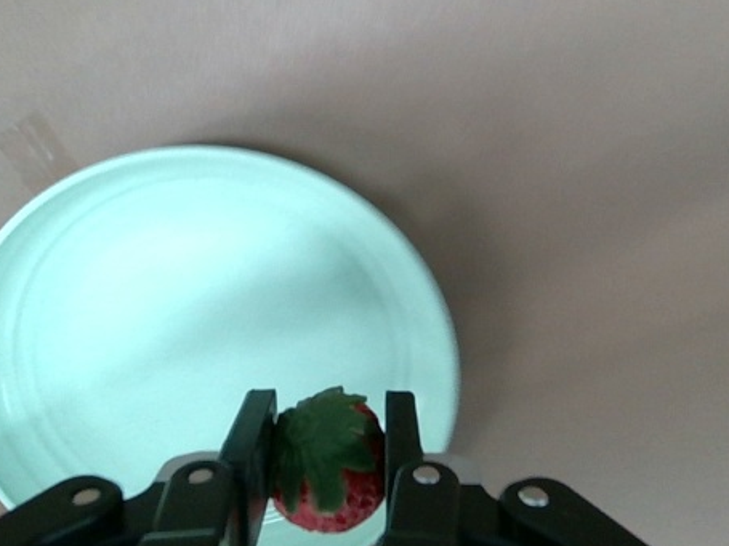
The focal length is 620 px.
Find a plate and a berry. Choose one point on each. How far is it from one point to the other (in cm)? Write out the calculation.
Plate: pixel (136, 314), depth ≈ 25.9 cm
Berry: pixel (322, 460), depth ≈ 13.7 cm
Offset across the image ≈ 8.7 cm
Depth offset = 25.9 − 13.7 = 12.2 cm
Distance = √(offset across the image² + depth offset²) = √(8.7² + 12.2²) = 15.0 cm
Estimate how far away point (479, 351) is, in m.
0.275
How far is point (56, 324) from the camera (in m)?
0.257
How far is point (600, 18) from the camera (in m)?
0.245
